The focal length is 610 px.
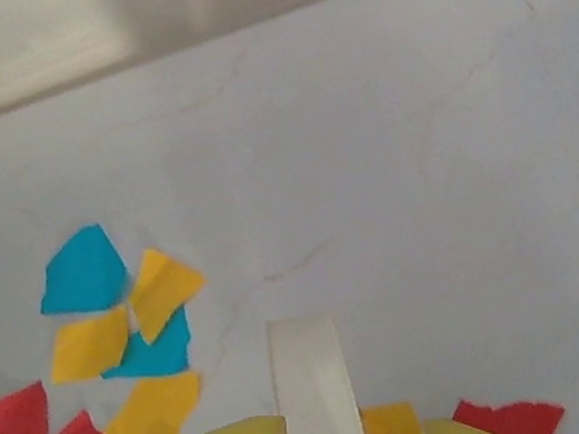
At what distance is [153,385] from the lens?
361 mm

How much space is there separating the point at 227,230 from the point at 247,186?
3.4cm

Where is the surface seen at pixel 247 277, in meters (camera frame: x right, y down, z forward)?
(-0.025, 0.037, 0.376)

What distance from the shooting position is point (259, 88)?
45.6 centimetres

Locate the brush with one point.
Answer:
(316,400)

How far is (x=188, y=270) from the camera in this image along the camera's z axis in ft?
1.29

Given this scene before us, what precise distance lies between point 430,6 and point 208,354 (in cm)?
28.9

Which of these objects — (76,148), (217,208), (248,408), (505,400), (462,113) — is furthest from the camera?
(76,148)

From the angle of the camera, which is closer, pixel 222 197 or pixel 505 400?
pixel 505 400

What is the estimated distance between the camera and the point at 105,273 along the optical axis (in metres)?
0.42

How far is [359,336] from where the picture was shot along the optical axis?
0.33 meters

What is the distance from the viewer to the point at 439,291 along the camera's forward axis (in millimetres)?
325

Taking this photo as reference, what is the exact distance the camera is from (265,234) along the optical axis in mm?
387

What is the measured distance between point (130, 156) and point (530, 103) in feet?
0.95

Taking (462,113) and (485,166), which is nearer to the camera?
(485,166)

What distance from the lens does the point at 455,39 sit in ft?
1.35

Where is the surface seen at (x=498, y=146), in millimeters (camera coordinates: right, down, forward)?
(126, -42, 357)

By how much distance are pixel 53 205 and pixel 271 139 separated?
6.96 inches
